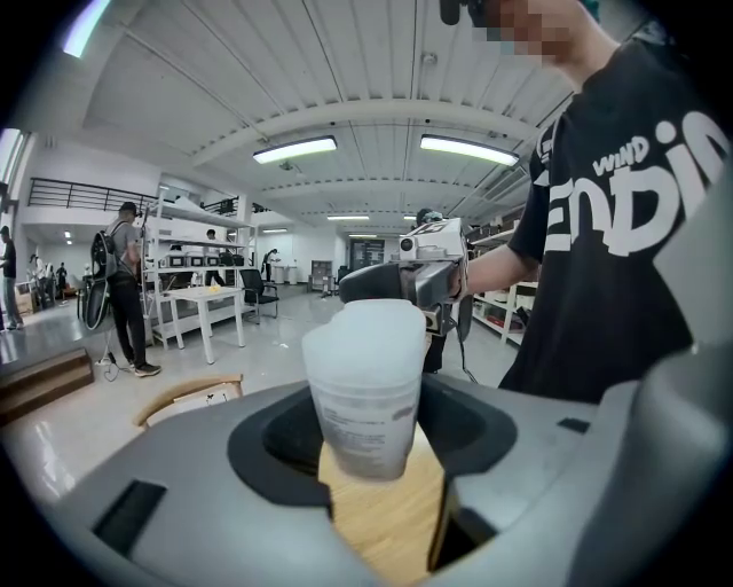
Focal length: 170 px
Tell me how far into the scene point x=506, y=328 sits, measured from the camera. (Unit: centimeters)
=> 255.5 centimeters
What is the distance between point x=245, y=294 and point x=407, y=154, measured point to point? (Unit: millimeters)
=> 3662 millimeters
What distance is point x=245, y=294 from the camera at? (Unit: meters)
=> 2.784 meters
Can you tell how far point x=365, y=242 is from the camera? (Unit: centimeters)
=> 567.6 centimeters
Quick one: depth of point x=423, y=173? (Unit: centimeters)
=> 280.0 centimeters
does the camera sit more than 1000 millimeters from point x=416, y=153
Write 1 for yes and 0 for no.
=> 1
